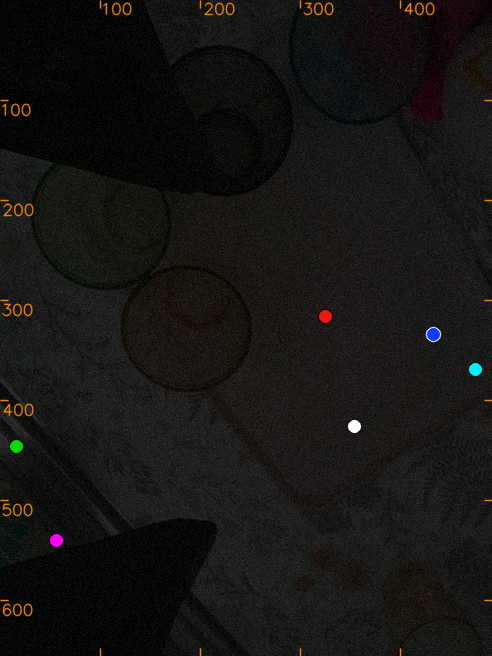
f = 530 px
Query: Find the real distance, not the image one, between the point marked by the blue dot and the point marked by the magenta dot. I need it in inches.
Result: 16.7 inches
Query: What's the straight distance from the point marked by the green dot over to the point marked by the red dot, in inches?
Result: 12.5 inches
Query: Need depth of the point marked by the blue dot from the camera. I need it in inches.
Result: 19.4 inches
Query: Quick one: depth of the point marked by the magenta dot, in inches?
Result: 21.0 inches
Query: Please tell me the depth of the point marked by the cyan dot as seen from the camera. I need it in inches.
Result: 19.8 inches
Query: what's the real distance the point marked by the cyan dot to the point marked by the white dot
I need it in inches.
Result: 5.1 inches
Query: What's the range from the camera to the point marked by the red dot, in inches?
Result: 19.1 inches
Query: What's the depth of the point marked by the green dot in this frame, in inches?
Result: 20.1 inches
